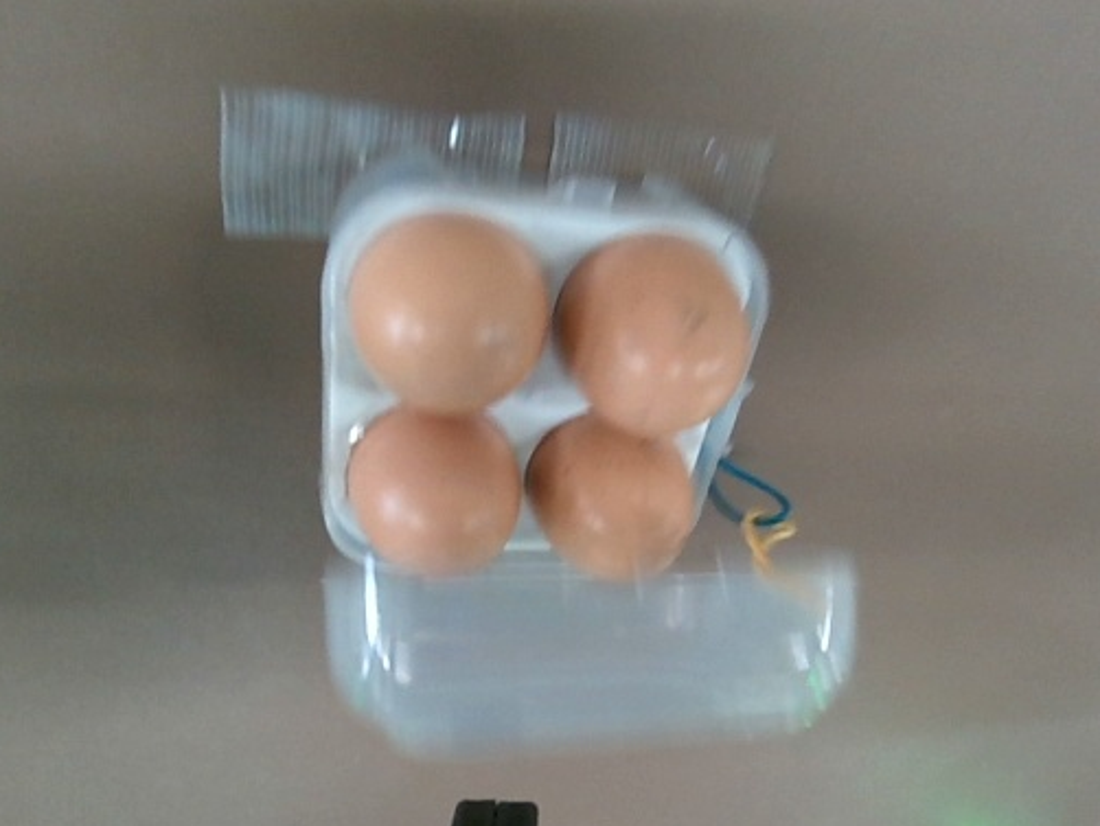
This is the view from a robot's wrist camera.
1. I need the width of the orange-brown egg. [centimetres] Roughly is fine.
4 cm
2. Estimate how far from the lens the orange-brown egg is. [centimetres] Roughly is fine.
17 cm
